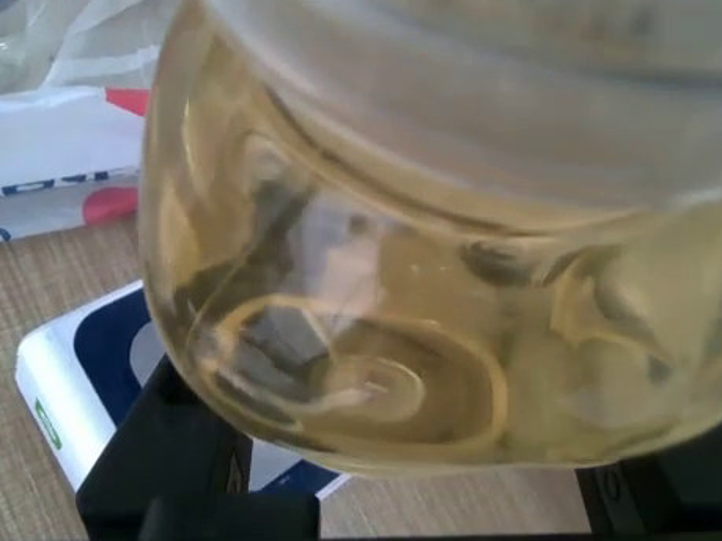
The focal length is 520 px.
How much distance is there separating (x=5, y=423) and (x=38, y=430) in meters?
0.010

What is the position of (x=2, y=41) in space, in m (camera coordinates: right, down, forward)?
(-0.151, -0.097, 0.208)

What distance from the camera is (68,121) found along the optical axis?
0.151 metres

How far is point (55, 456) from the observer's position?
0.172m

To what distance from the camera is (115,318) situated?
14.9cm

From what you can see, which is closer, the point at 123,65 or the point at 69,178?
the point at 69,178

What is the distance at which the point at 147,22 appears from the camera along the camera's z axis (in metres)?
0.258

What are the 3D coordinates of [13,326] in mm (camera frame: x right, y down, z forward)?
(-128, 21, 182)

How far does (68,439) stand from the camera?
0.142 meters

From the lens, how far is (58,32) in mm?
233

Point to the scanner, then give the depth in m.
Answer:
[85,390], 0.139 m

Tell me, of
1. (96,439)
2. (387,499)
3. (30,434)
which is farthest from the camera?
(387,499)

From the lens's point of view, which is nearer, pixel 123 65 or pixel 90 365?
pixel 90 365

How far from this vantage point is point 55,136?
152 millimetres

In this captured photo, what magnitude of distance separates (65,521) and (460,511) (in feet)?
0.547

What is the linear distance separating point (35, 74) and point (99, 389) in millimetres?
162

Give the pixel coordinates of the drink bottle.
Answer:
(480,241)

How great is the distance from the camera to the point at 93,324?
14.6cm
